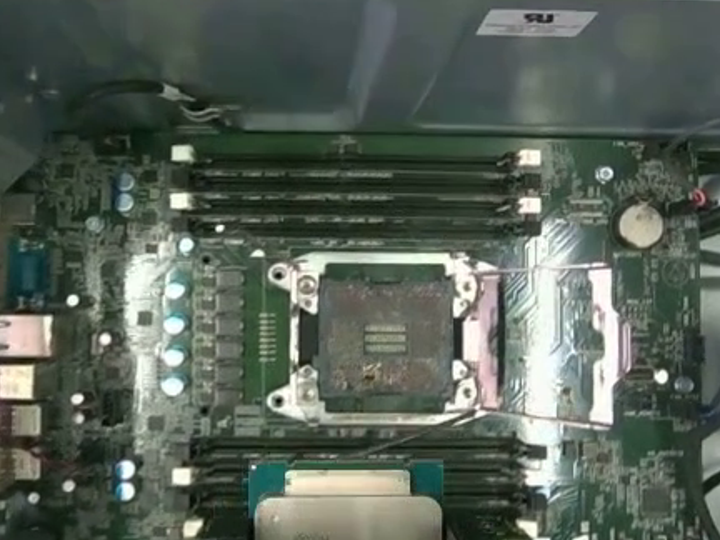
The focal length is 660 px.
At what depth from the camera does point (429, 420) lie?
0.294m

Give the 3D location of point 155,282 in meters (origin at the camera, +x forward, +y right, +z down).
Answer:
(0.287, -0.091, 0.006)

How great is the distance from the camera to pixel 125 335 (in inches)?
11.20

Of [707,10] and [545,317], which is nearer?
[707,10]

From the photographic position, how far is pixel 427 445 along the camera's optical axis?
0.960 ft

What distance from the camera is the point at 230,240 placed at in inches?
11.48

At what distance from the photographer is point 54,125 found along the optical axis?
10.77 inches

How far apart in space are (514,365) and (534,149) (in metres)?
0.098

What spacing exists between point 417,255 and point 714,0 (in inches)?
6.27

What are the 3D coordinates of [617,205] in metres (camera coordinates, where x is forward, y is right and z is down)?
(0.309, 0.116, -0.029)

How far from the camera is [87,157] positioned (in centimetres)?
28.9

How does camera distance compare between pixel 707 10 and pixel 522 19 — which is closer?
pixel 707 10

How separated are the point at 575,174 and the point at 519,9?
0.141 metres

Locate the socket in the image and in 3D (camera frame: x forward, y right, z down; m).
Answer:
[380, 337], at (0.292, 0.009, 0.030)

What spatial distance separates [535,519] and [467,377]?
0.065m

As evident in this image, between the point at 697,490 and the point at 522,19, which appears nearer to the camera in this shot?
the point at 522,19

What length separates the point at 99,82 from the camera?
23.3 cm

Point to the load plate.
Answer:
(602, 347)

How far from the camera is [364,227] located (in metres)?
0.296
